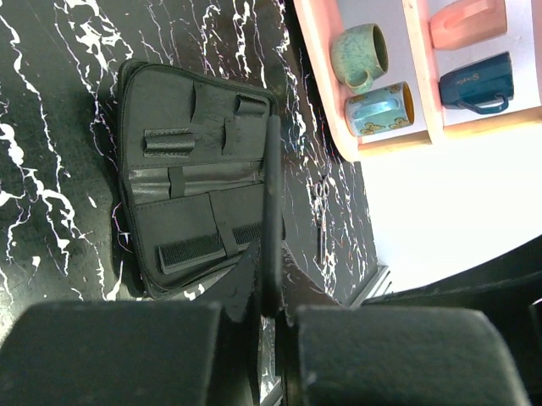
How much farther from the viewer is the spot at pixel [342, 249] than the spot at pixel [177, 50]?
Answer:
approx. 301 mm
Compute the depth difference, the spot at pixel [388, 79] minus the spot at pixel [346, 365].
Answer:
approx. 705 mm
Say the depth of the spot at pixel [85, 41].
Answer:
approx. 278 mm
Need depth of the spot at pixel [142, 48] from the camera.
Answer:
approx. 323 mm
Depth estimate for the spot at pixel [386, 286], please.
Answer:
approx. 862 mm
How far is the spot at pixel [388, 79] located from the spot at pixel [142, 48]?
Answer:
approx. 581 mm
